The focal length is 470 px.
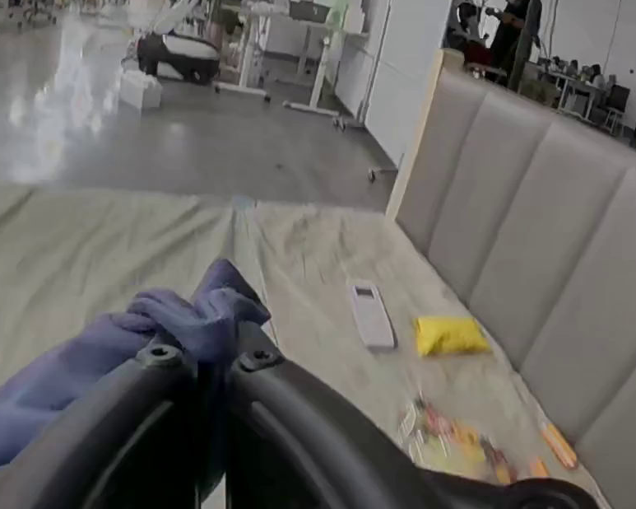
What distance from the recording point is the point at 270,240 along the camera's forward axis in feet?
2.782

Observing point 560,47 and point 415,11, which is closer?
point 415,11

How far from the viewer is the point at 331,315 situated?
70.9 cm

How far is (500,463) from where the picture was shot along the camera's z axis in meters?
0.454

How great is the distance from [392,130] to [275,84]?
1.778 meters

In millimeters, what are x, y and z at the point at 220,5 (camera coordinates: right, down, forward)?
(-767, -2041, 3404)

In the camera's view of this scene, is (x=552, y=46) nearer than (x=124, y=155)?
No

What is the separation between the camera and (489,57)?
3.324m

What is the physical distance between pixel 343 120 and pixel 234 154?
1274 mm

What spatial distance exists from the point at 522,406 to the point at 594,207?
277 millimetres

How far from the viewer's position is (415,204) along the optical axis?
0.960 meters

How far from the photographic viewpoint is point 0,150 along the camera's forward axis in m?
1.803

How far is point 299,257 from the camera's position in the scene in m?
0.826

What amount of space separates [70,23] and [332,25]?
3738 millimetres

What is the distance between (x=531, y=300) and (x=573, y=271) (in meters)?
0.088

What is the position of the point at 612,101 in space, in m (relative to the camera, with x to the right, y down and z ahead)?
(5.882, -2.466, 7.795)

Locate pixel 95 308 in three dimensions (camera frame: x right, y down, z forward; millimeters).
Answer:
(-286, 83, 572)

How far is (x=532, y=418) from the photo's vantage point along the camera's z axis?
0.599 meters

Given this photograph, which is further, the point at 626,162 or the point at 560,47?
the point at 560,47

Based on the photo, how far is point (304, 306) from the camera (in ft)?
2.330

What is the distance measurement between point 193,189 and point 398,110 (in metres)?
1.459

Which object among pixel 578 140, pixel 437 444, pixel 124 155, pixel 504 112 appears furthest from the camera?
pixel 124 155

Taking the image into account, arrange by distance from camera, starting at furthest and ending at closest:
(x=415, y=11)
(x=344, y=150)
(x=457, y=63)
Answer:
(x=344, y=150)
(x=415, y=11)
(x=457, y=63)
